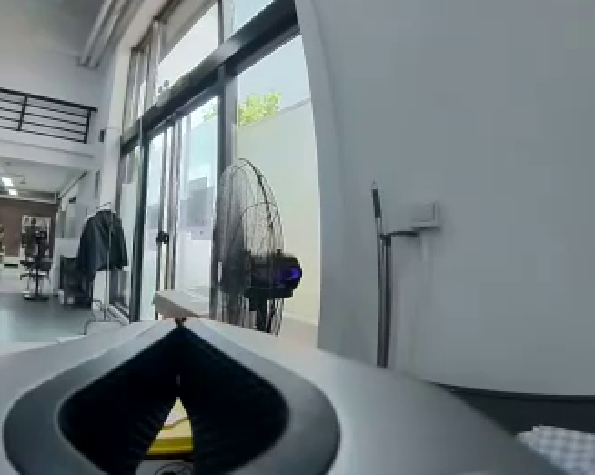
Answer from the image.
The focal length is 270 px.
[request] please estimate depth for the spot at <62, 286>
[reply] Maybe 3.37 meters.
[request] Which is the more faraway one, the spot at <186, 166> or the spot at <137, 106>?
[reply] The spot at <137, 106>, by depth.
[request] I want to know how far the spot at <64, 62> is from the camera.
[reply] Roughly 3.08 meters.
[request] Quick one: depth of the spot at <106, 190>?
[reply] 3.32 meters from the camera.
